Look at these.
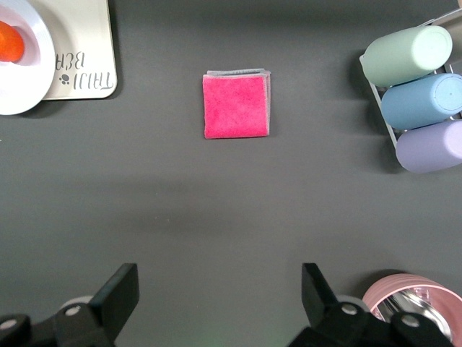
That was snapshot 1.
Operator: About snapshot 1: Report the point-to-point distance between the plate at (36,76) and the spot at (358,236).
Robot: 28.2 in
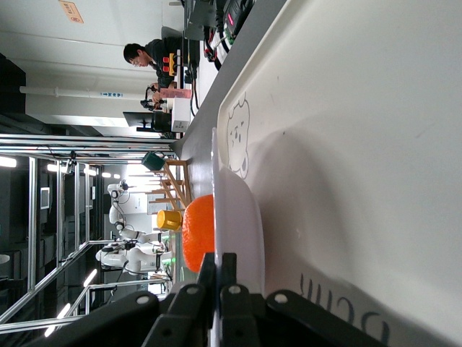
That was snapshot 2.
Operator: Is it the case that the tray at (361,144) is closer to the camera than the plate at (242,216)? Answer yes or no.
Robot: yes
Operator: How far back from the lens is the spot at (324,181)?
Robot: 6.4 in
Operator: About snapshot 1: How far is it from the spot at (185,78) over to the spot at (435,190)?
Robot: 20.8 in
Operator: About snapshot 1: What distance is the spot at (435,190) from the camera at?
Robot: 21.3 in
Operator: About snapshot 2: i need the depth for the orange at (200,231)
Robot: 8.1 in
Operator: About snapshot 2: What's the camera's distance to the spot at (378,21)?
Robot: 4.8 in
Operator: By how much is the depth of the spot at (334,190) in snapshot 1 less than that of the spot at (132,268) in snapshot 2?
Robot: 80.5 in
